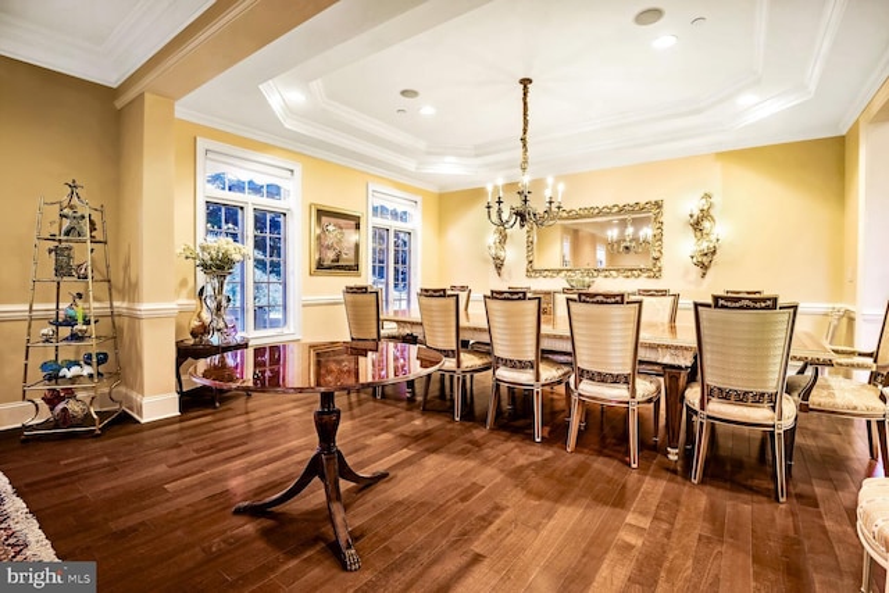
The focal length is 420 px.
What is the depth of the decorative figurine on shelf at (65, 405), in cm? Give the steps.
Endpoints: (46, 406), (87, 406)
Physical size ≈ 30.3 cm
Apparent size = 87 − 46 = 41 px
Distance = focal length × physical size ÷ apparent size = 420 × 30.3 ÷ 41 = 310.4 cm
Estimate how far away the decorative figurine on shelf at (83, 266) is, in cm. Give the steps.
Endpoints: (90, 249), (88, 278)
Physical size ≈ 22.8 cm
Apparent size = √((90 − 88)² + (278 − 249)²) = 29 px
Distance = focal length × physical size ÷ apparent size = 420 × 22.8 ÷ 29 = 330.2 cm
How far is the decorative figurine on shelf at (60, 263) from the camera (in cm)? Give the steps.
Endpoints: (60, 243), (60, 278)
Physical size ≈ 25.5 cm
Apparent size = 278 − 243 = 35 px
Distance = focal length × physical size ÷ apparent size = 420 × 25.5 ÷ 35 = 306.0 cm
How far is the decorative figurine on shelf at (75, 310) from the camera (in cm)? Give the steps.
Endpoints: (77, 292), (77, 324)
Physical size ≈ 23.7 cm
Apparent size = 324 − 292 = 32 px
Distance = focal length × physical size ÷ apparent size = 420 × 23.7 ÷ 32 = 311.1 cm
